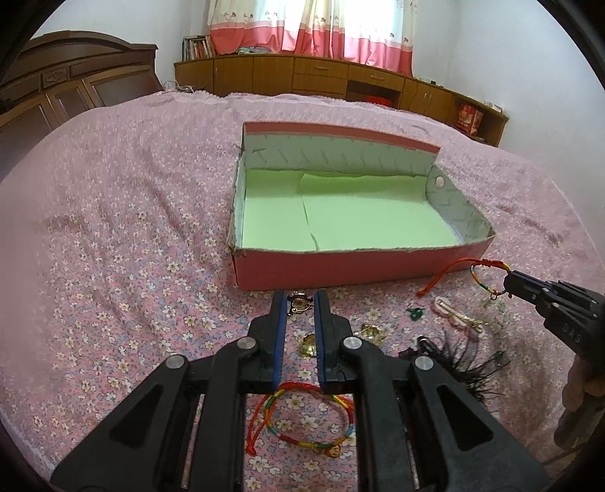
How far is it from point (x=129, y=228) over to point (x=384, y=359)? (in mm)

248 millimeters

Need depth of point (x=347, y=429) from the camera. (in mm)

102 millimeters

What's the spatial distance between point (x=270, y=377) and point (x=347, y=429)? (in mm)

87 millimeters

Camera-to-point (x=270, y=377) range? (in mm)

64 millimeters

